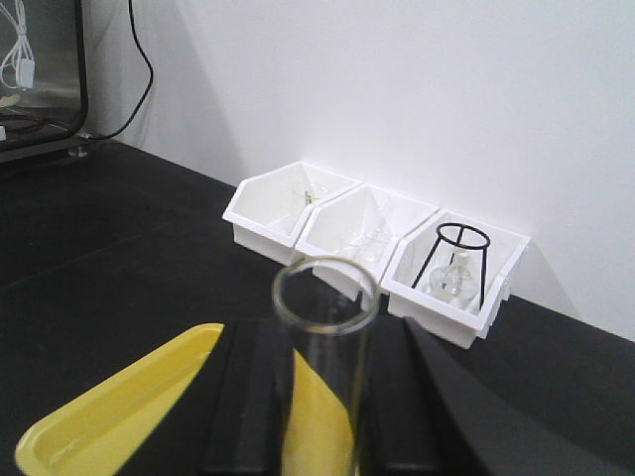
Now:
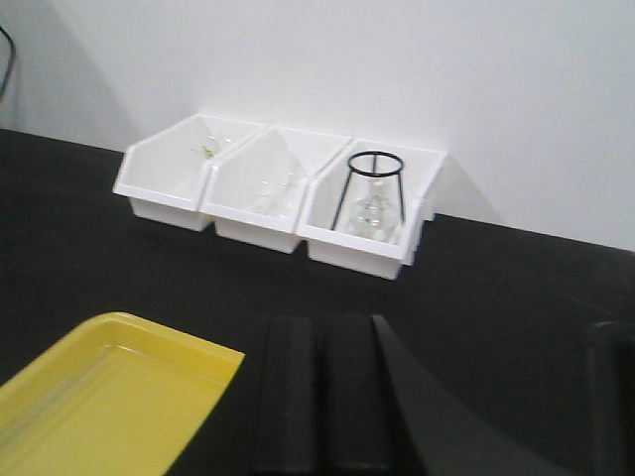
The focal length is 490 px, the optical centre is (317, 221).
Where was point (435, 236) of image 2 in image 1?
[510, 315]
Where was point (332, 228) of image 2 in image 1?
[413, 287]
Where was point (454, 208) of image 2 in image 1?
[531, 293]
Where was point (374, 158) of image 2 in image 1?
[461, 230]
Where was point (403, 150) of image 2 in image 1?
[489, 228]
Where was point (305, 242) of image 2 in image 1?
[384, 295]
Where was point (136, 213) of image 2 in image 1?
[234, 239]
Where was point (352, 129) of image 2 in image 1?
[443, 200]
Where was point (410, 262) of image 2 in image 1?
[484, 335]
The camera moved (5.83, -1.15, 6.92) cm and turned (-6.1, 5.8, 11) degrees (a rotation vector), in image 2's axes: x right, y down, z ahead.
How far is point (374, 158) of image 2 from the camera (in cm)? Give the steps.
Match in image 1: (461, 230)
Lens distortion: small
Without the rotation = (461, 230) rotated by (6.1, -5.8, -11) degrees = (404, 156)
Disparity in x = 404 - 374 = 30 px
Pixels from centre = 404 - 317 = 87 px
Depth = (focal length * move right - pixels from centre * move ahead) / disparity = (490 * 5.83 - 87 * 6.92) / 30 = (2856.7 - 602.04) / 30 = 2254.66 / 30 = 75.2 cm
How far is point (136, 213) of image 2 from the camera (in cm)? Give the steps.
Match in image 1: (234, 239)
Lens distortion: small
Without the rotation = (234, 239) rotated by (6.1, -5.8, -11) degrees = (182, 208)
Disparity in x = 182 - 136 = 46 px
Pixels from centre = 182 - 317 = -135 px
Depth = (focal length * move right - pixels from centre * move ahead) / disparity = (490 * 5.83 - (-135) * 6.92) / 46 = (2856.7 - (-934.2)) / 46 = 3790.9 / 46 = 82.4 cm
